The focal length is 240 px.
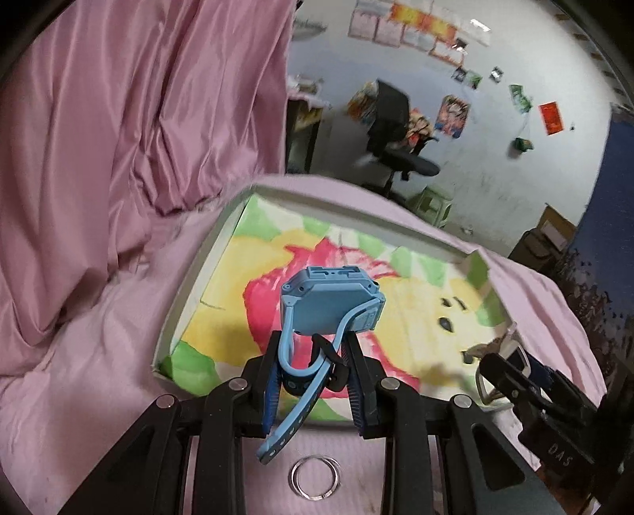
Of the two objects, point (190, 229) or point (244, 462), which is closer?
point (244, 462)

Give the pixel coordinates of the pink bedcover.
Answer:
(99, 357)

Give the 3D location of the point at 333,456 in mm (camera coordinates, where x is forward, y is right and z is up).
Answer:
(131, 14, -121)

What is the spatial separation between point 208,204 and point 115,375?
0.533 meters

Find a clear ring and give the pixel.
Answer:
[316,477]

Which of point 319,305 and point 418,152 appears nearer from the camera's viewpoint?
point 319,305

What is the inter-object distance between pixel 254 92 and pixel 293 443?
96.9cm

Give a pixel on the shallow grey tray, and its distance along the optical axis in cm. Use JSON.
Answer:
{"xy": [186, 289], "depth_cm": 16.4}

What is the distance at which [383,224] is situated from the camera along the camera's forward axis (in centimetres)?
34.6

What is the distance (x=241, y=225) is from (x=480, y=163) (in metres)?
2.603

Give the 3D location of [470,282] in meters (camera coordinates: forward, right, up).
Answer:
(0.339, 0.257, -0.010)

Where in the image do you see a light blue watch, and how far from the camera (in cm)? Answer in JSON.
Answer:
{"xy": [331, 305], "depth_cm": 12.0}

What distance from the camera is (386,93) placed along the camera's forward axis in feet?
4.598

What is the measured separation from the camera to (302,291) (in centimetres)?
11.7

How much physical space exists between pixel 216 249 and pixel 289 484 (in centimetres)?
20.8

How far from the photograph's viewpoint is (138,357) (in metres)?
0.145

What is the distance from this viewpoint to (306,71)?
5.299ft

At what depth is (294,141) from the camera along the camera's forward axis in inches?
79.43

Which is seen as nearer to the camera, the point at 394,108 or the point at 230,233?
the point at 230,233

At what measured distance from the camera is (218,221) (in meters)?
0.228

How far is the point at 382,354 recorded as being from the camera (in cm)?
20.6
